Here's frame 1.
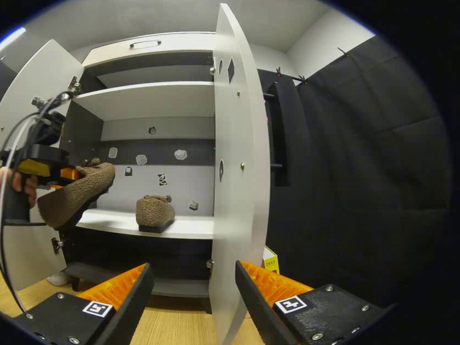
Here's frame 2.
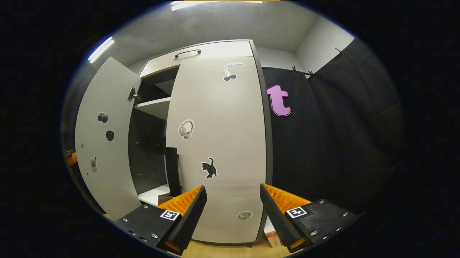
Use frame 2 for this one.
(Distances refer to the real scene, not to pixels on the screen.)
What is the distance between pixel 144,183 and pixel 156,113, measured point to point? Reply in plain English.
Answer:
I'd say 0.365 metres.
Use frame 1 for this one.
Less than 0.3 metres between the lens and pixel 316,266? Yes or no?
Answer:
No.
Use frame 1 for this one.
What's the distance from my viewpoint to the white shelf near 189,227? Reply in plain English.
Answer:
Approximately 0.416 metres.
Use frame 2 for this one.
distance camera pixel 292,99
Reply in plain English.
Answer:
Roughly 0.657 metres from the viewpoint.
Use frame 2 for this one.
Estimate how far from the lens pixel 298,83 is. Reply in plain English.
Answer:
The depth is 0.676 metres.
